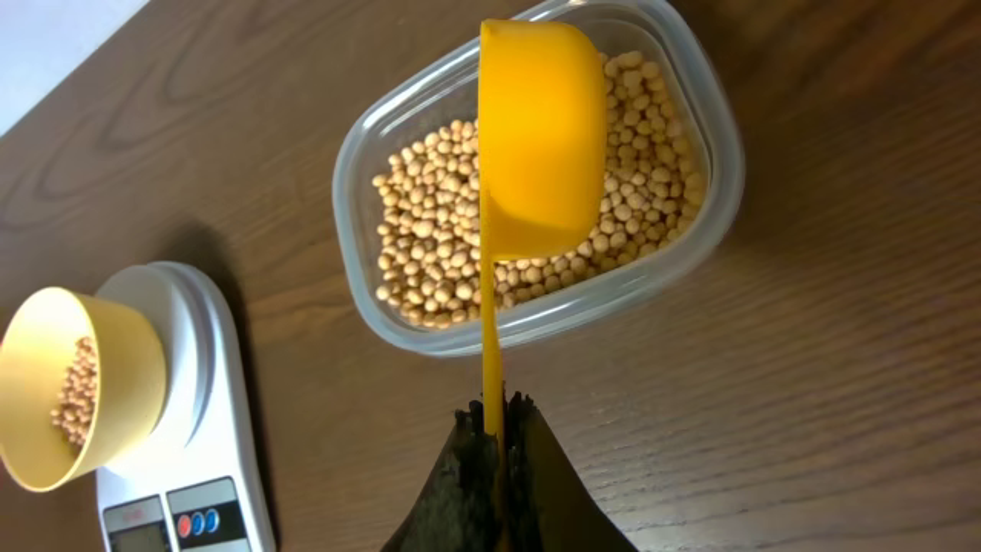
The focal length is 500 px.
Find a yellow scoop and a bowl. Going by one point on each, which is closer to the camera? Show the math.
Yellow scoop: at (540, 94), depth ~ 11.0 cm
Bowl: at (59, 316), depth ~ 32.0 cm
Comparison: 11.0 < 32.0
Answer: yellow scoop
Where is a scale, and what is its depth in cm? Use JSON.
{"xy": [181, 500], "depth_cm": 32.2}
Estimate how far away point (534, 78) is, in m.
0.110
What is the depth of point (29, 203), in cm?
49.7
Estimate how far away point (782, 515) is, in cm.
20.0
